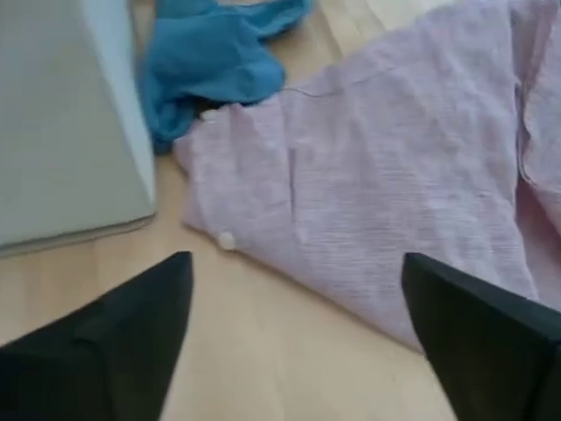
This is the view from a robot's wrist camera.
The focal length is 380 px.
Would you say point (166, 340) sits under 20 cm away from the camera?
Yes
